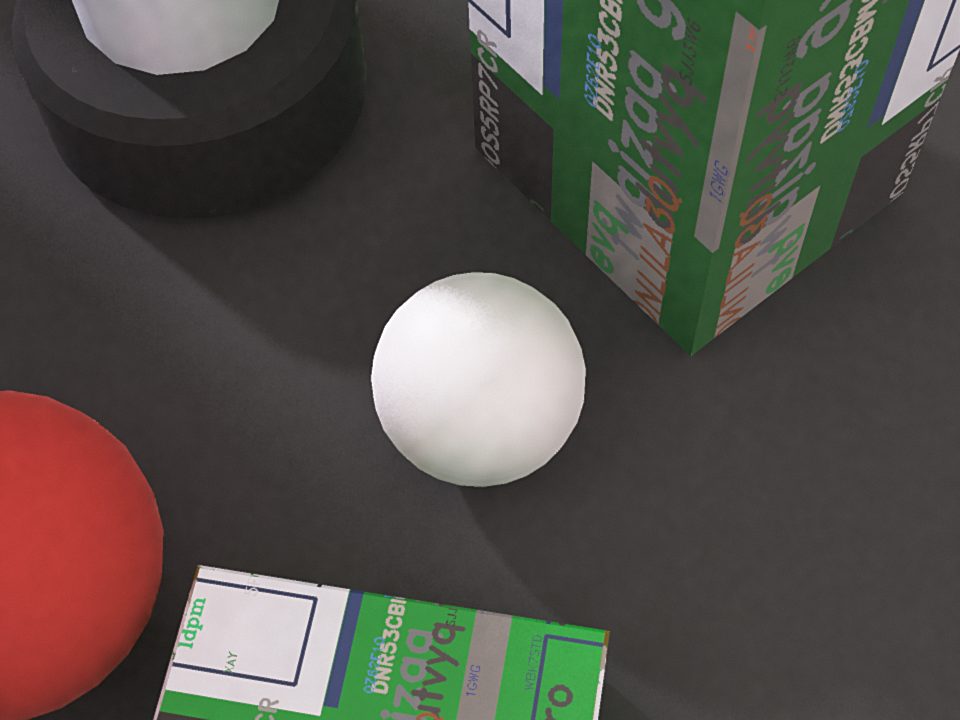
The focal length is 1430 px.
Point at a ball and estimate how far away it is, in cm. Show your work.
Position in the image: (478, 379)
Edge pixels: (403, 455), (553, 304)
Span in pixels = sqrt((553 - 403)^2 + (455 - 304)^2) = 213 px
Physical span: about 4.2 cm
Depth = focal length * physical span / span in pixels = 1430 * 4.2 / 213 = 28.2 cm
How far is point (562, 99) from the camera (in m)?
0.290
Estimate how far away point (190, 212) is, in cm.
32.8
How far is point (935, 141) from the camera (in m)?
0.340
